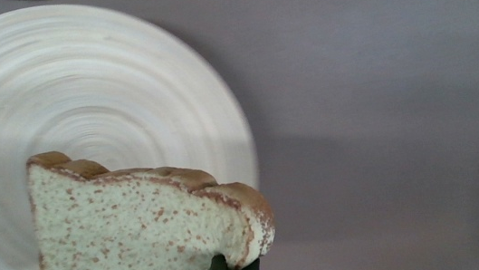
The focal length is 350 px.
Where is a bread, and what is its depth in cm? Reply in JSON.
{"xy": [128, 236], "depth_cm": 16.1}
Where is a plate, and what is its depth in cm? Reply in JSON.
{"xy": [81, 81], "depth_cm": 30.4}
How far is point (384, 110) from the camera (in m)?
0.362
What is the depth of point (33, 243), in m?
0.336
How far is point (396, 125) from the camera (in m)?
0.367
